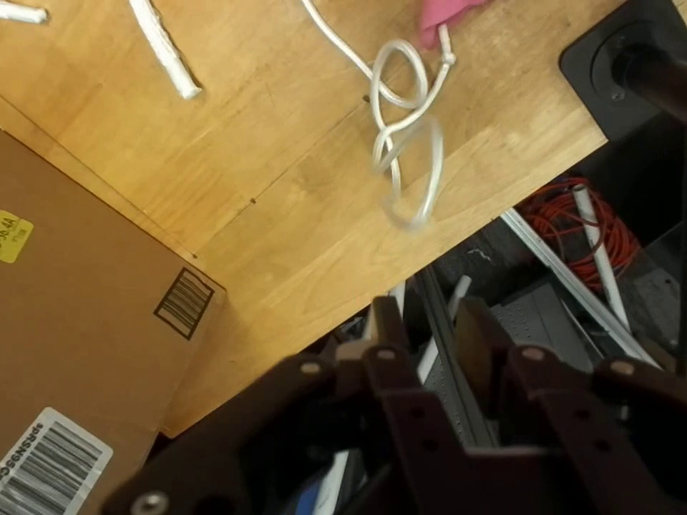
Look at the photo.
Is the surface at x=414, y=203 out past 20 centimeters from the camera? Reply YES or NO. YES
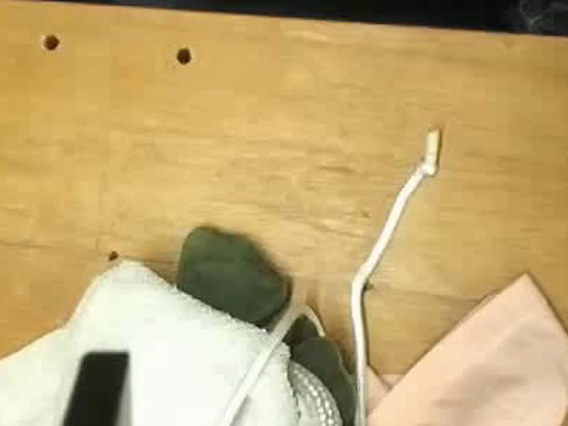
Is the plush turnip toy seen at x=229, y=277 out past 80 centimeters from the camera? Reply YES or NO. NO
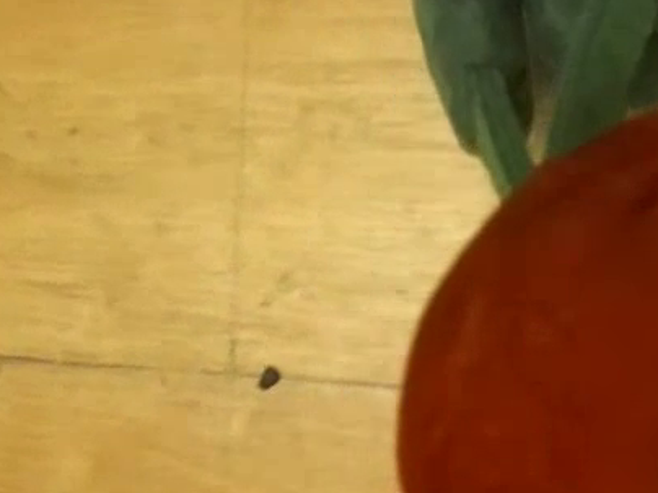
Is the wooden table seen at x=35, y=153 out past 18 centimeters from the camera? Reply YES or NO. YES
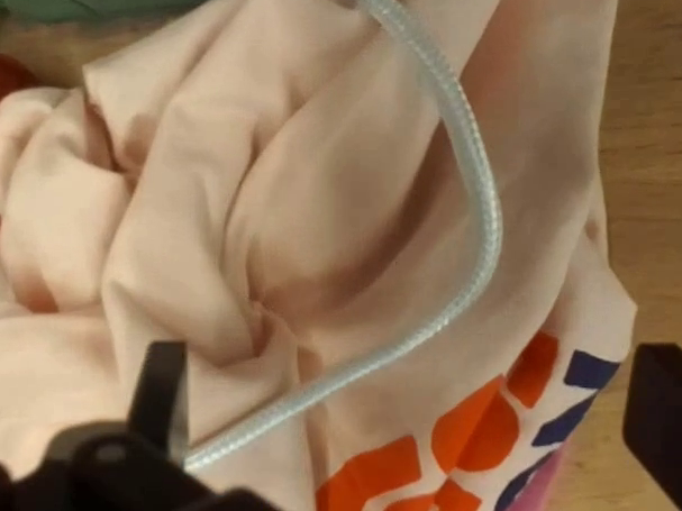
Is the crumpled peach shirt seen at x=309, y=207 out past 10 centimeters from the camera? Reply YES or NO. YES
